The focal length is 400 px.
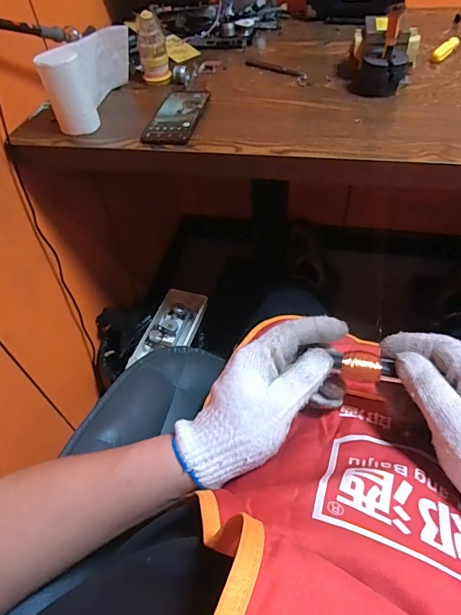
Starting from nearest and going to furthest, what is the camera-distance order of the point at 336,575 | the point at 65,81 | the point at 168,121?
the point at 336,575
the point at 65,81
the point at 168,121

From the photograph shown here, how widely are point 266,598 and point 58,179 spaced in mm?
758

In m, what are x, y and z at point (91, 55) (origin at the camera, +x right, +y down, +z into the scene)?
(-0.206, -0.374, 0.600)

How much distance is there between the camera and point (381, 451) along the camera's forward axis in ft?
1.043

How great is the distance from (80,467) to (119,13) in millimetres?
891

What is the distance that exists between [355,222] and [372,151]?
2.734 ft

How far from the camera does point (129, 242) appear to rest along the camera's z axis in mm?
1051

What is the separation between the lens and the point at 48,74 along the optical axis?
0.545 m

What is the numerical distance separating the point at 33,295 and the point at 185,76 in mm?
481

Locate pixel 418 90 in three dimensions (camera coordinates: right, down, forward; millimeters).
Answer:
(300, -346, 646)

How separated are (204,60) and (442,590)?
847 millimetres

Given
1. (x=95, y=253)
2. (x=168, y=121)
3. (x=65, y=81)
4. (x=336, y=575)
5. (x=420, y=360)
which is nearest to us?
(x=336, y=575)

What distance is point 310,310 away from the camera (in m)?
0.791

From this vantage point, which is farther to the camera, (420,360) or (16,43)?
(16,43)

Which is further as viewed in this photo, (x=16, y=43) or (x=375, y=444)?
(x=16, y=43)

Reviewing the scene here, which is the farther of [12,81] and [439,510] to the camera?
[12,81]

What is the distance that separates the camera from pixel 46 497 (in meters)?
0.312

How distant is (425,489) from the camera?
28.8 centimetres

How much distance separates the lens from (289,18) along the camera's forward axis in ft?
2.924

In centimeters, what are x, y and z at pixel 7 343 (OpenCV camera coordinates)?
(-40.2, 6.5, 73.1)

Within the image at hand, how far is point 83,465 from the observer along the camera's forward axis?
0.324 m

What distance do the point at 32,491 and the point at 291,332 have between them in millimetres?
238

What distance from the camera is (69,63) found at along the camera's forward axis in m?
0.546
